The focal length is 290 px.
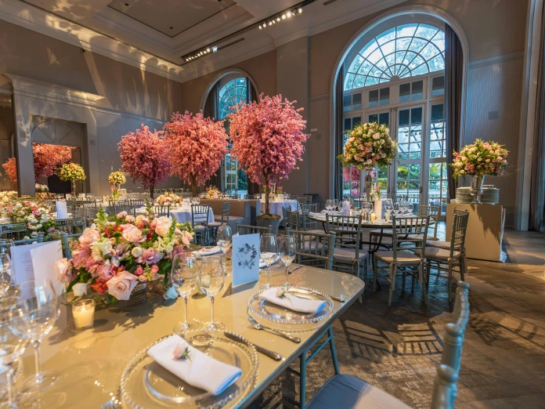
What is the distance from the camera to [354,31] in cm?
867

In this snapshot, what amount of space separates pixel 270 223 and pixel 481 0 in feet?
25.1

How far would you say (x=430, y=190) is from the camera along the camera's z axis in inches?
335

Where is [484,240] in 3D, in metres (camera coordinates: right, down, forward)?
(3.33, 0.57, 4.64)

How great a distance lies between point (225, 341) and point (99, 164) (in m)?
11.1

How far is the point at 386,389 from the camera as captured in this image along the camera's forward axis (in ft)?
5.96

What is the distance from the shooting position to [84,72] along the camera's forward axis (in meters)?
9.75

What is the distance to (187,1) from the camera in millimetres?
8454

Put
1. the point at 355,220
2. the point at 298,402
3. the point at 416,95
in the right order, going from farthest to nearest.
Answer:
the point at 416,95 → the point at 355,220 → the point at 298,402

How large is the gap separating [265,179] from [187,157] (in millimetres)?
2089

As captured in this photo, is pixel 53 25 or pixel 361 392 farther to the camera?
pixel 53 25

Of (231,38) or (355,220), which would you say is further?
(231,38)

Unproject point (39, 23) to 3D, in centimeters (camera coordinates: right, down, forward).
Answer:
(-717, -557, 852)

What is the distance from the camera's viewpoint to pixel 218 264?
38.7 inches

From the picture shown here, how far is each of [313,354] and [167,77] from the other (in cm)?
1366

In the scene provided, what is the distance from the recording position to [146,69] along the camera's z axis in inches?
459

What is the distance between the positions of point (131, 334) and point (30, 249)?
567 millimetres

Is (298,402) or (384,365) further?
(384,365)

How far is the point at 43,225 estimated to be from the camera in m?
2.67

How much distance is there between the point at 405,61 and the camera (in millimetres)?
8616

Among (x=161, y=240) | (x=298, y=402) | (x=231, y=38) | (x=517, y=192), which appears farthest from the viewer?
(x=231, y=38)

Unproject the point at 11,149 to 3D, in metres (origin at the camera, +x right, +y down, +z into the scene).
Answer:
(-7.61, -1.61, 8.04)

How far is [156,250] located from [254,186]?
33.2ft
